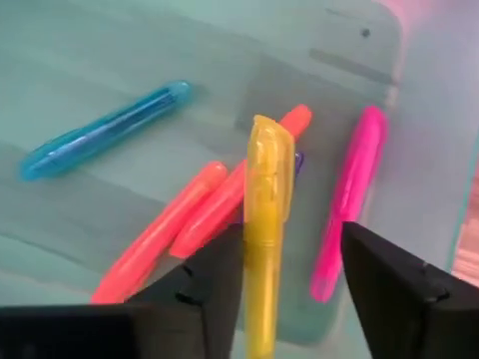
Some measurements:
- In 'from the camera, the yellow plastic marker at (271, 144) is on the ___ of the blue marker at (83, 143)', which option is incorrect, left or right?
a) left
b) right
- a)
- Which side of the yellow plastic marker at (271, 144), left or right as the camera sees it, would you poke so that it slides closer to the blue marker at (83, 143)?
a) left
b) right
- b)
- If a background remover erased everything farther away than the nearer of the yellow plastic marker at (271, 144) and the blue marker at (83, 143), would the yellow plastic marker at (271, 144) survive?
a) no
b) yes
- b)
